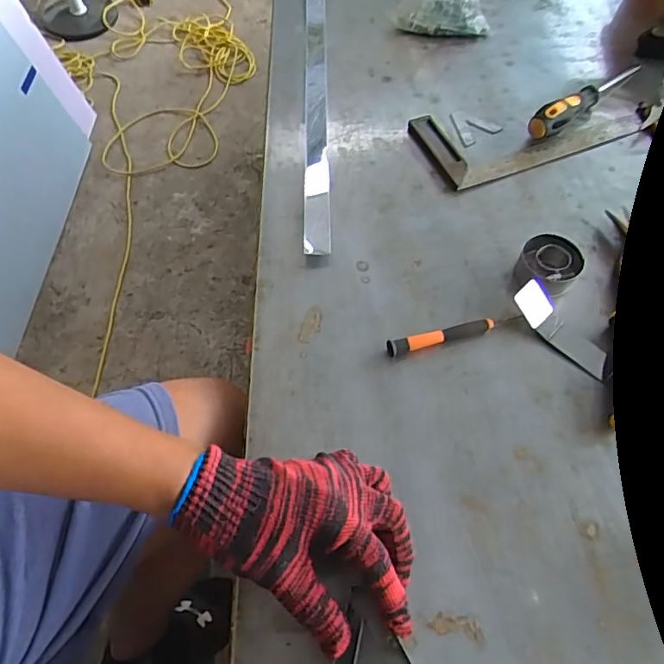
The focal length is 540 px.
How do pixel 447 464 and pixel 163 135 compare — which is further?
pixel 163 135

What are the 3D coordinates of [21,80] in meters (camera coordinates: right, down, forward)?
(-0.818, -0.663, 1.413)

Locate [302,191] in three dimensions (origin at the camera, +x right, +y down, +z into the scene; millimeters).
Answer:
(-32, -149, 571)

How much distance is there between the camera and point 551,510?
0.401 metres

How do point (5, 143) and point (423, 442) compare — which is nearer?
point (423, 442)

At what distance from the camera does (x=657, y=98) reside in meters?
0.622

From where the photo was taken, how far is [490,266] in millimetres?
518

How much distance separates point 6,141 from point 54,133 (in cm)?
14.0

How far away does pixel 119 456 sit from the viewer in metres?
0.316

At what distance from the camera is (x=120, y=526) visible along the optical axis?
40.8 cm

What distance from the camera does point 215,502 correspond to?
1.079 ft

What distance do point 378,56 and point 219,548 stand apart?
63.0 cm

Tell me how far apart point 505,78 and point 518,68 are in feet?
0.094

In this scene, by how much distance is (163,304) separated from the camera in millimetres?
1409

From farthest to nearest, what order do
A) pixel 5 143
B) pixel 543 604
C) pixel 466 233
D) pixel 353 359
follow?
pixel 5 143 > pixel 466 233 > pixel 353 359 > pixel 543 604

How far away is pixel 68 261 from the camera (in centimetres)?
149.1

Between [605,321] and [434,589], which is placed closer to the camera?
[434,589]

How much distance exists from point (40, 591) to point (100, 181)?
1.494 meters

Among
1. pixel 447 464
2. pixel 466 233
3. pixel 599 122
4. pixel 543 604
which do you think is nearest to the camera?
pixel 543 604

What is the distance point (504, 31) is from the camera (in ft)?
2.391

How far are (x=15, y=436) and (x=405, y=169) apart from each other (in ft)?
1.481

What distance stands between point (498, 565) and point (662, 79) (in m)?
0.605

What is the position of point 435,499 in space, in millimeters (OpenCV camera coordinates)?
(78, 127, 407)
